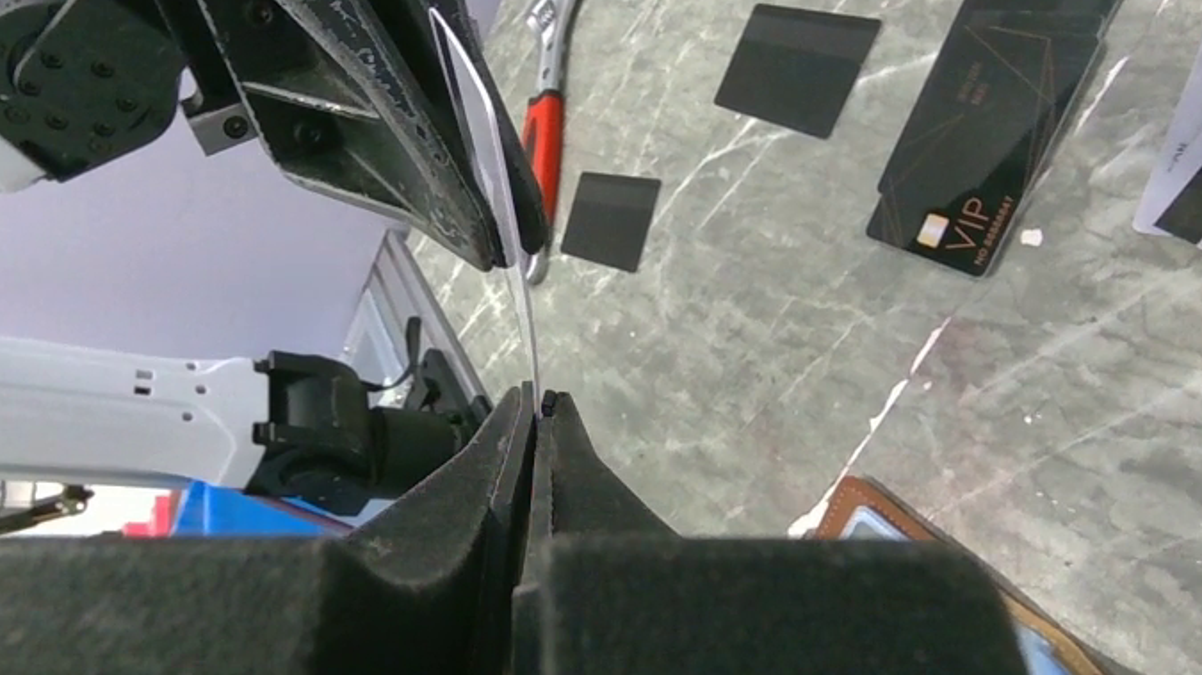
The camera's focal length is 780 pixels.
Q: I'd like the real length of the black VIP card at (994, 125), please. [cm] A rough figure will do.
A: 8 cm
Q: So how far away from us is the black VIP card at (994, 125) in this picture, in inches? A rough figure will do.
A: 11 in
